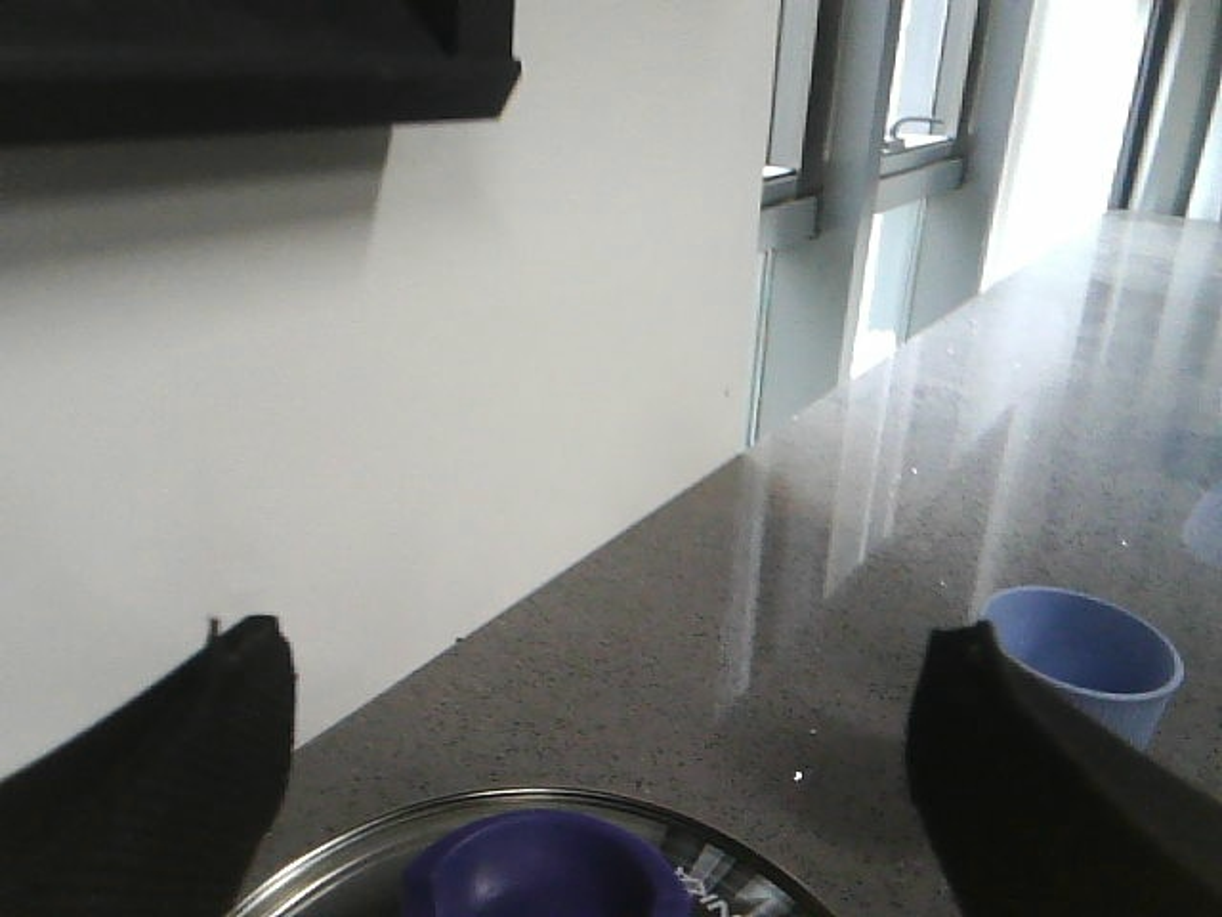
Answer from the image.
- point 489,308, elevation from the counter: 8 inches.
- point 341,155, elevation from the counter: 11 inches.
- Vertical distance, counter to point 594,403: 4 inches.
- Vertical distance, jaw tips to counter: 11 inches.
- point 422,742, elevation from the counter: 0 inches.
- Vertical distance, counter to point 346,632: 2 inches.
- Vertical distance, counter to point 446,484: 4 inches.
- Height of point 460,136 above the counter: 11 inches.
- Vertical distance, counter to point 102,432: 8 inches.
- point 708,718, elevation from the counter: 0 inches.
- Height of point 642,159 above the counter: 10 inches.
